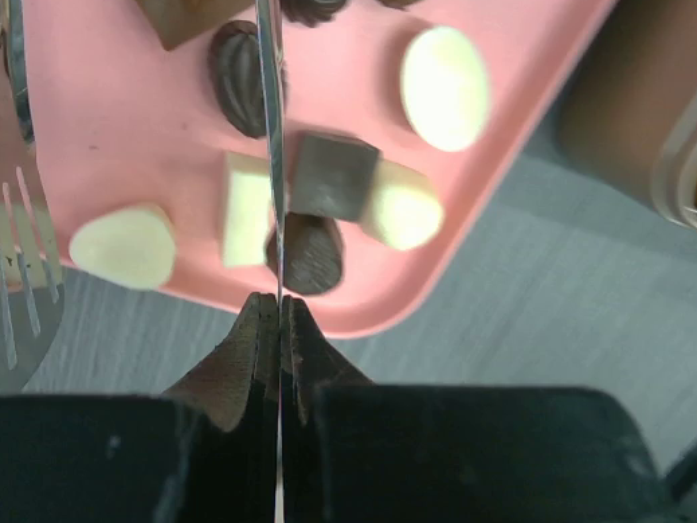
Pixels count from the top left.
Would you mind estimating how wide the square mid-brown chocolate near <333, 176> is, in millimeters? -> Approximately 25mm.
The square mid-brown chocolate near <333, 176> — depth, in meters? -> 0.173m, roughly.
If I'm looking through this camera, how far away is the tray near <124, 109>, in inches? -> 6.7in from the camera.
